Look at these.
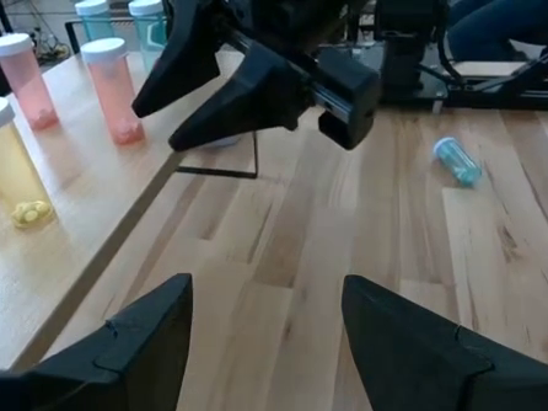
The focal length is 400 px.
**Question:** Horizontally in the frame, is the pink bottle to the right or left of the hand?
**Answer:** left

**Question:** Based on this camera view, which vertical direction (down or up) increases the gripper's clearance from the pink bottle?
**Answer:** down

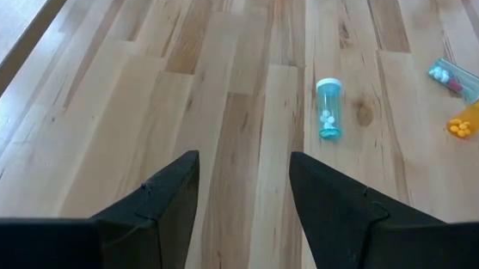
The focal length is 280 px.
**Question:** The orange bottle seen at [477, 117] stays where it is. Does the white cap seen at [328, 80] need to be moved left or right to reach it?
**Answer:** right

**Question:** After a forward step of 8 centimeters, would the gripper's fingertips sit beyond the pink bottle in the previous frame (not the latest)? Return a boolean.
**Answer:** False

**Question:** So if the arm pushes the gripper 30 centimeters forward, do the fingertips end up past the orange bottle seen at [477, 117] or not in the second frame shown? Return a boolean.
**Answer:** True

